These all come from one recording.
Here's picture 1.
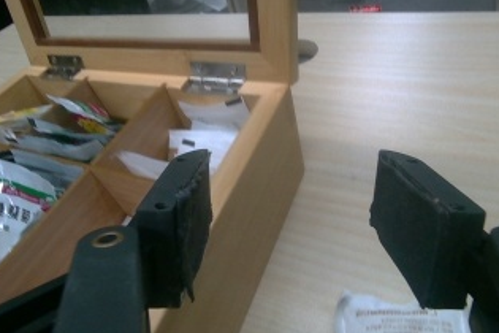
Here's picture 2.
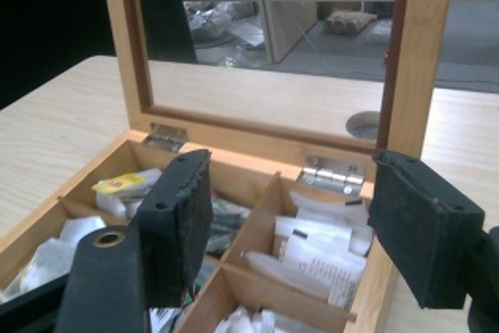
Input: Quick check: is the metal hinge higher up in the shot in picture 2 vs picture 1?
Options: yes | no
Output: no
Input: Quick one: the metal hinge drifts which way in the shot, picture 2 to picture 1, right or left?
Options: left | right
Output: left
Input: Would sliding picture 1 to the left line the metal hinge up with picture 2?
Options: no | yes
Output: no
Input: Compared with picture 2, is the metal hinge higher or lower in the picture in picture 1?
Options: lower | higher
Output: higher
